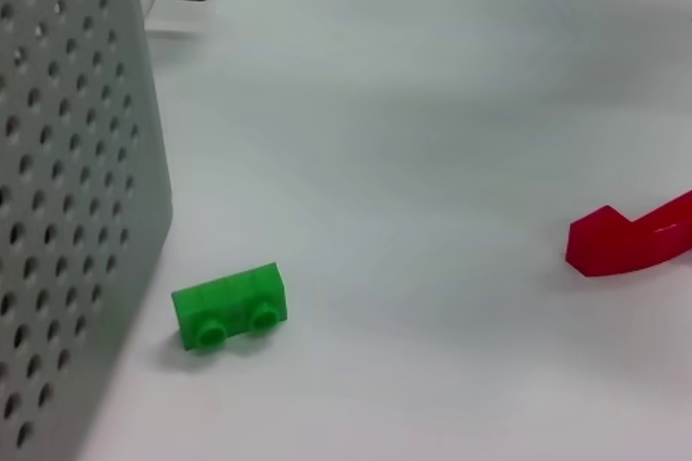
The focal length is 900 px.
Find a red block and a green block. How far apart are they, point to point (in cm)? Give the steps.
Red block: pixel (607, 244), depth: about 27.0 cm
Green block: pixel (220, 310), depth: about 25.8 cm
Difference in the image plane: about 11.4 cm
Depth difference = 27.0 - 25.8 = 1.2 cm
Distance = sqrt(difference in the image plane^2 + depth difference^2) = sqrt(11.4^2 + 1.2^2) = 11.5 cm
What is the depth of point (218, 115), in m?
0.355
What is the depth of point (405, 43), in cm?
38.7
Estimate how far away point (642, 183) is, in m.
0.308
